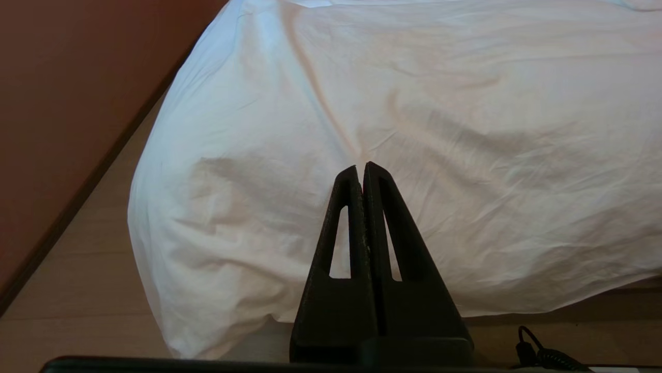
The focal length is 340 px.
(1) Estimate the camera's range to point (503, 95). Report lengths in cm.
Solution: Roughly 36.7 centimeters from the viewpoint.
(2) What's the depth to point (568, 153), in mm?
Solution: Estimated at 337 millimeters.
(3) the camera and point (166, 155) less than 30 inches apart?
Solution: yes
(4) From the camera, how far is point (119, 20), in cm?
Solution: I'd say 135.7 centimeters.
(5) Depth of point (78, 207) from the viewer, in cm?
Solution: The camera is 112.1 centimeters from point (78, 207).
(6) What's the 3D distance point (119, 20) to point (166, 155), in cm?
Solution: Around 134.8 centimeters, point to point.
